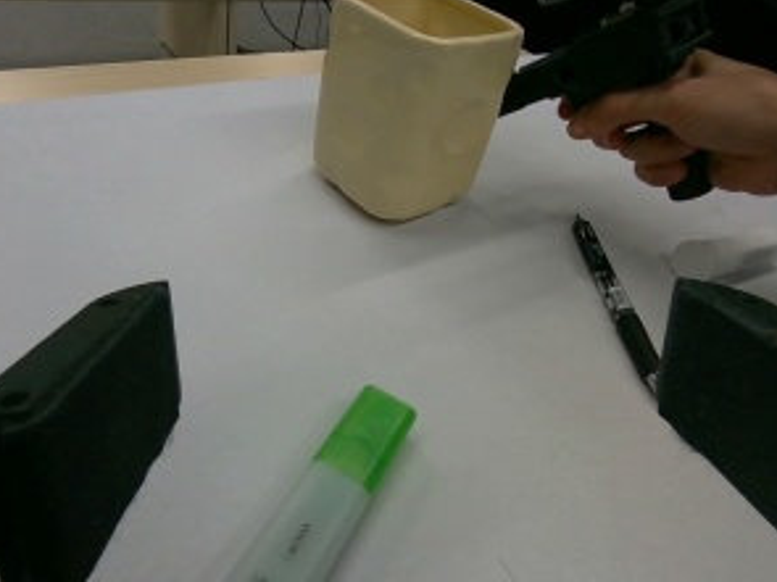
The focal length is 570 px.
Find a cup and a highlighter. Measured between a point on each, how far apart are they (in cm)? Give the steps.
Cup: at (422, 48), depth: about 26.3 cm
Highlighter: at (298, 543), depth: about 17.4 cm
Offset in the image plane: about 19.1 cm
Depth offset = 26.3 - 17.4 = 8.9 cm
Total distance = sqrt(offset in the image plane^2 + depth offset^2) = sqrt(19.1^2 + 8.9^2) = 21.1 cm
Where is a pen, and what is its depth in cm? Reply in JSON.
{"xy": [620, 306], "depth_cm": 30.3}
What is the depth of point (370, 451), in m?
0.202
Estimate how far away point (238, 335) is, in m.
0.249
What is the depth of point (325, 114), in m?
0.325
